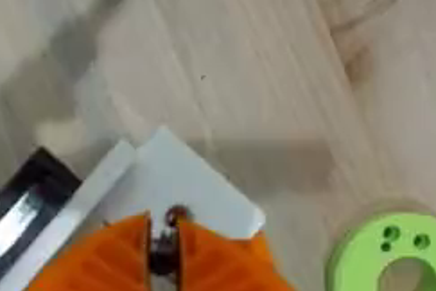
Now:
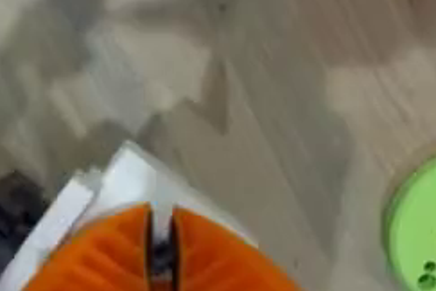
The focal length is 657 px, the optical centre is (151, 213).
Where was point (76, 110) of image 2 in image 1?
[66, 151]
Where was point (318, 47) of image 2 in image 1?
[279, 117]
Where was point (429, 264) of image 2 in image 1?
out of view
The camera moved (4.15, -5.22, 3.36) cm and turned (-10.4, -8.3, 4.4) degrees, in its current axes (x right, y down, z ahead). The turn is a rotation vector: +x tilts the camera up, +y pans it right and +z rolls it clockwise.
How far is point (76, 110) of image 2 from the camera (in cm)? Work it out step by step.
In image 1: (66, 151)
Lens distortion: small
With the camera's turn undone = (66, 151) rotated by (10.4, 8.3, -4.4) degrees = (151, 32)
Shift in y = 32 - 110 = -78 px
Pixels from centre = 32 - 213 = -181 px
Depth = (focal length × move down - pixels from centre × move ahead) / shift = (657 × (-5.22) - (-181) × 3.36) / (-78) = (-3429.54 - (-608.16)) / (-78) = -2821.38 / (-78) = 36.2 cm
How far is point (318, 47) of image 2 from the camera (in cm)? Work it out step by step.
In image 1: (279, 117)
Lens distortion: small
With the camera's turn undone = (279, 117) rotated by (10.4, 8.3, -4.4) degrees = (377, -31)
Shift in y = -31 - 47 = -78 px
Pixels from centre = -31 - 213 = -244 px
Depth = (focal length × move down - pixels from centre × move ahead) / shift = (657 × (-5.22) - (-244) × 3.36) / (-78) = (-3429.54 - (-819.84)) / (-78) = -2609.7 / (-78) = 33.5 cm
